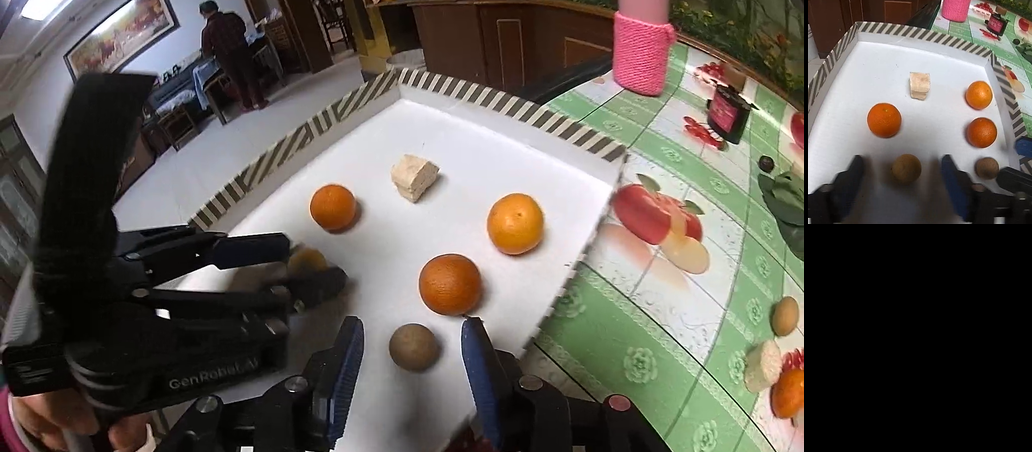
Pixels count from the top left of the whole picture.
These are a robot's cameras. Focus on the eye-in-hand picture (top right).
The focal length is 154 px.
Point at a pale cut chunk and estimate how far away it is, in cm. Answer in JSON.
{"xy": [920, 85], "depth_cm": 15.3}
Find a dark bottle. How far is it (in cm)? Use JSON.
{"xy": [996, 22], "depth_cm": 31.4}
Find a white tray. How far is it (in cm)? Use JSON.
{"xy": [850, 36], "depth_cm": 18.4}
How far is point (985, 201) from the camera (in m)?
0.060
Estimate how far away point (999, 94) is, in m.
0.179
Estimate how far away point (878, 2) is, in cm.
100.4
